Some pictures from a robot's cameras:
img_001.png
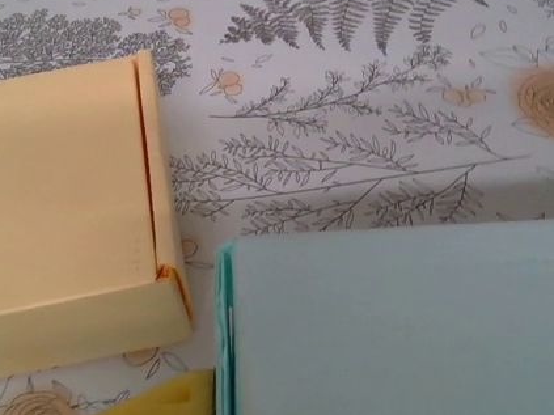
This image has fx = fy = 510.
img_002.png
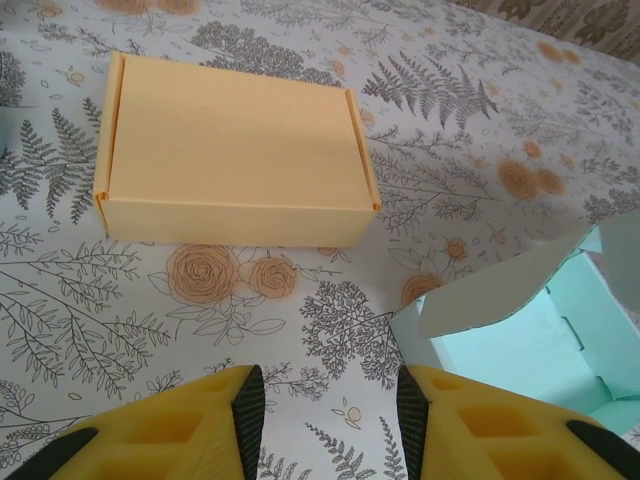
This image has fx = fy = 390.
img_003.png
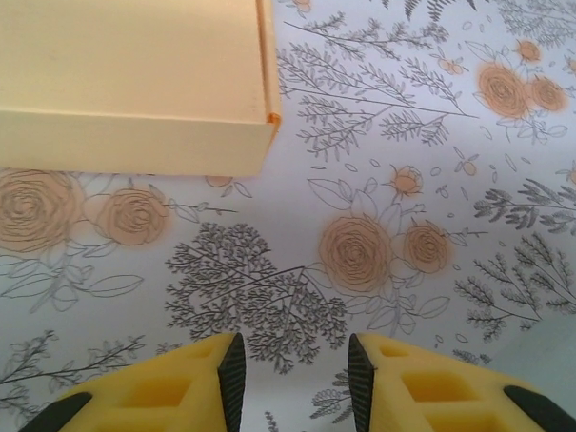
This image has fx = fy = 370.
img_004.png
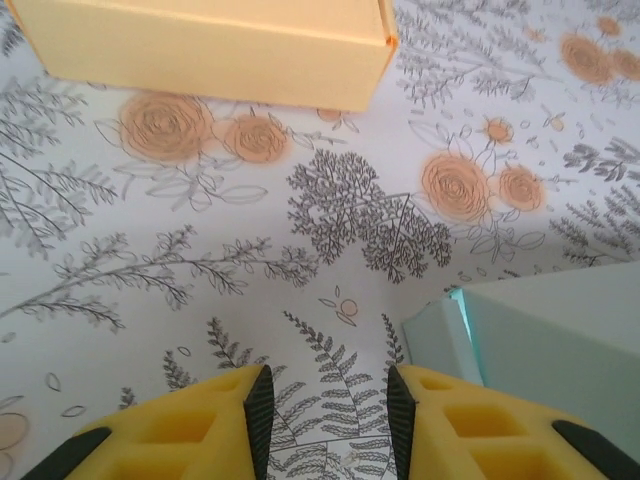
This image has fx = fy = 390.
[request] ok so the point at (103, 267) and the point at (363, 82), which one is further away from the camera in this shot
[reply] point at (363, 82)
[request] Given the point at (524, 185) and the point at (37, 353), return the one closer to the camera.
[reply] point at (37, 353)
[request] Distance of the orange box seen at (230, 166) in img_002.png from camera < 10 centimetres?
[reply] No
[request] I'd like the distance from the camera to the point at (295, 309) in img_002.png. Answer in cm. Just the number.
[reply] 23.2
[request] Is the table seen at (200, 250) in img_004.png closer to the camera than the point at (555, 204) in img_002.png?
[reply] Yes
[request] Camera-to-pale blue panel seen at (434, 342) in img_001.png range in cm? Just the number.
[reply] 6.9
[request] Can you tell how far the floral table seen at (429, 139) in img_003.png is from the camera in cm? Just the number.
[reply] 22.4
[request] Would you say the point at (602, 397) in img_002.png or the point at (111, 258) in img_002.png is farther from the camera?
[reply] point at (602, 397) in img_002.png
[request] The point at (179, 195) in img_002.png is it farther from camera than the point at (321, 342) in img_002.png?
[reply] No
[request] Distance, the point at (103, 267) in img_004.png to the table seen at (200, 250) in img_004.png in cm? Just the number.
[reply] 3.6
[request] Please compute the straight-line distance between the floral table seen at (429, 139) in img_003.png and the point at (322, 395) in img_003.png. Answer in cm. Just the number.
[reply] 15.7
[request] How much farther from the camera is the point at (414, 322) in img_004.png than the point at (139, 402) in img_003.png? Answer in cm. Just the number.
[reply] 9.3
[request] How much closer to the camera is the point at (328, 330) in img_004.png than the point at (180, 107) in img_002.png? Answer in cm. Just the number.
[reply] 5.7
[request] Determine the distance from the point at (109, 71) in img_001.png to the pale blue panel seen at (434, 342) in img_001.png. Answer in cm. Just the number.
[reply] 16.6
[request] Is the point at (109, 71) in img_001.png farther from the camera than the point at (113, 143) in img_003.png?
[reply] Yes
